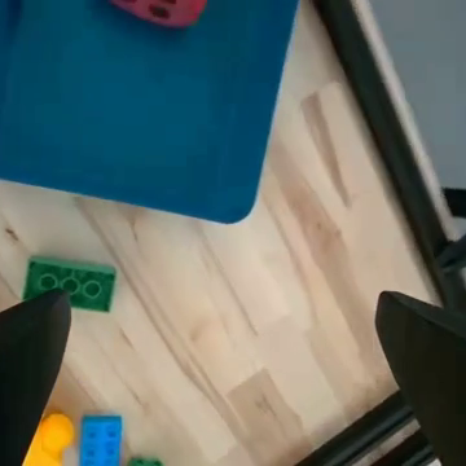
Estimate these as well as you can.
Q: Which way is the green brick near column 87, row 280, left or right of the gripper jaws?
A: left
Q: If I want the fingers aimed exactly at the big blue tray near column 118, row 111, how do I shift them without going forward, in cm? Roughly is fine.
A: left 6 / up 3
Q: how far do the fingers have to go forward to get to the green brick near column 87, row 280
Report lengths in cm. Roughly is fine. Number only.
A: 19
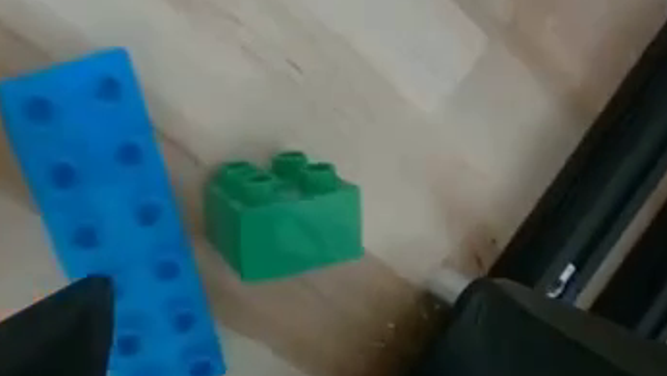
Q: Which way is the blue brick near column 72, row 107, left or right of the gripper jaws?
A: left
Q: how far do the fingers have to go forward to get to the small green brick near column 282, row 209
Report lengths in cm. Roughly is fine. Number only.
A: 5
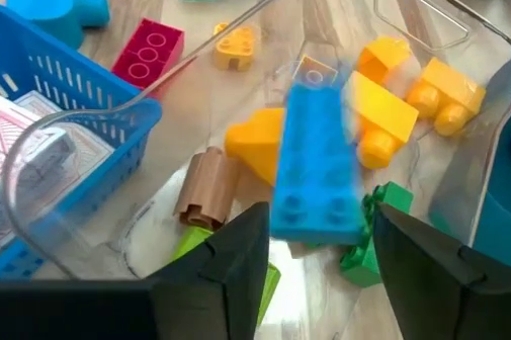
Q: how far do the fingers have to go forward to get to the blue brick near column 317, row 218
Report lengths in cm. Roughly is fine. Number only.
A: 1
